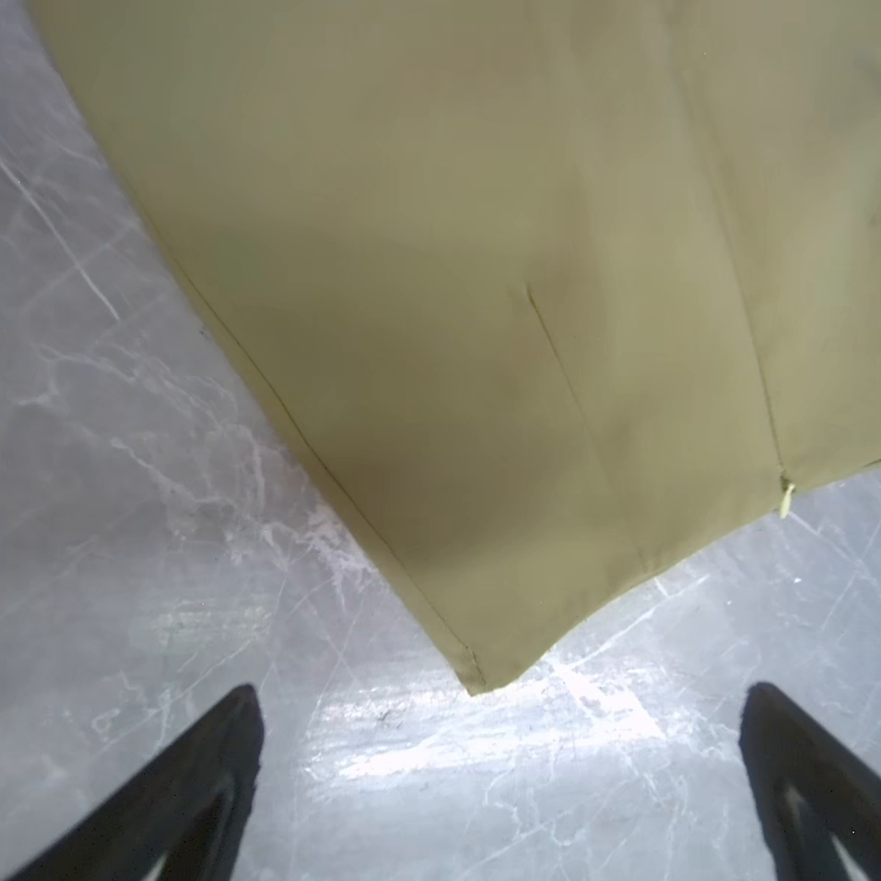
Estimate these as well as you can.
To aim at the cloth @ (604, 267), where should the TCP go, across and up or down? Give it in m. Right: 0.042 meters; up: 0.054 meters.
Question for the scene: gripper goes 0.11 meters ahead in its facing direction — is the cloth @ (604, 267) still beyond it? Yes.
